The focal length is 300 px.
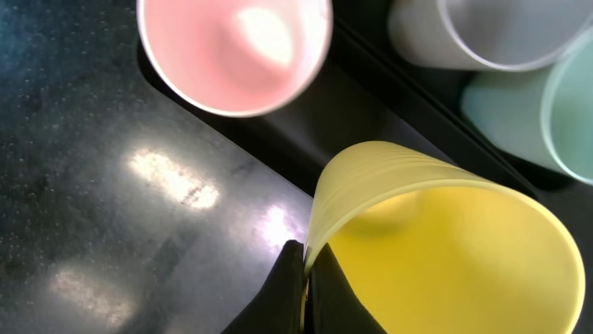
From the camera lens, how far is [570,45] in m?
0.134

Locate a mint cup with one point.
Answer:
(556, 121)

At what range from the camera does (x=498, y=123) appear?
16.5cm

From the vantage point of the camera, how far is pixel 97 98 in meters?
0.199

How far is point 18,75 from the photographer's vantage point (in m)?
0.193

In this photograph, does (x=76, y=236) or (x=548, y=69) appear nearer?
(x=548, y=69)

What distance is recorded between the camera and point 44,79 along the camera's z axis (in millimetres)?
195

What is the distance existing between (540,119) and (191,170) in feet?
0.658

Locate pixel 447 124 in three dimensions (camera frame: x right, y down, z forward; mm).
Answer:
(105, -29, 200)

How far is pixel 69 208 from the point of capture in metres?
0.211

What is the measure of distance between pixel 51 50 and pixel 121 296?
17.7 centimetres

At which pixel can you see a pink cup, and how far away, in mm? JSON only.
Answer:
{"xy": [235, 51], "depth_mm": 189}

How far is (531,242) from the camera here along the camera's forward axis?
9.4 cm

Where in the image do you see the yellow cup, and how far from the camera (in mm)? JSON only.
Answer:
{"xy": [435, 250], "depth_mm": 135}

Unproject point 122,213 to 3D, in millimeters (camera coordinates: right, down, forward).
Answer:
(-120, 33, 214)

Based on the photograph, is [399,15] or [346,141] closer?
[399,15]

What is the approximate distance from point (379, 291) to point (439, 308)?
0.024 metres

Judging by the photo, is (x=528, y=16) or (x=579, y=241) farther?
(x=579, y=241)

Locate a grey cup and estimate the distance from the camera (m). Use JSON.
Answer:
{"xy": [482, 33], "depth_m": 0.172}

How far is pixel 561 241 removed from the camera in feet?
0.269

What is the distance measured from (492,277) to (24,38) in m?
0.284
